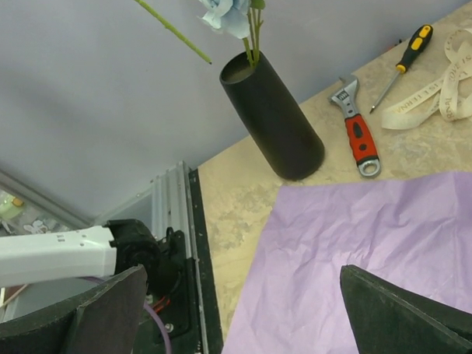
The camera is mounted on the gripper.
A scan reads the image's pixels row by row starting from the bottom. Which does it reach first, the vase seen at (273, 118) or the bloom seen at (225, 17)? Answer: the vase
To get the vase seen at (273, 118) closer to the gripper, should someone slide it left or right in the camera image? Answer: left
